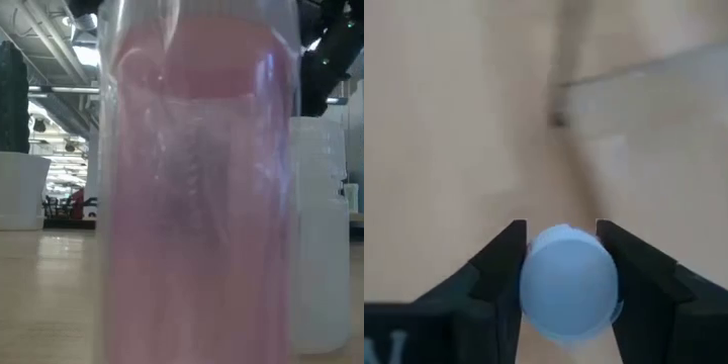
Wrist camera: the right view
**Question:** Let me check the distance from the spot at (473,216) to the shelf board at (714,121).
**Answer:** ~18.2 centimeters

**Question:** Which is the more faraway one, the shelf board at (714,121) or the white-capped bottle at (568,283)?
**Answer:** the shelf board

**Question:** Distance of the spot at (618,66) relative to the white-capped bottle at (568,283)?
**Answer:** ~24.3 centimeters

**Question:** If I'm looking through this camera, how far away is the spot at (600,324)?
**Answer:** ~8.4 centimeters

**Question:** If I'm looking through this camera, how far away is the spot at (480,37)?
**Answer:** ~28.3 centimeters

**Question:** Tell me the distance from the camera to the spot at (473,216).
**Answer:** ~24.6 centimeters

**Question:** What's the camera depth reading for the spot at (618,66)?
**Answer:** ~28.5 centimeters

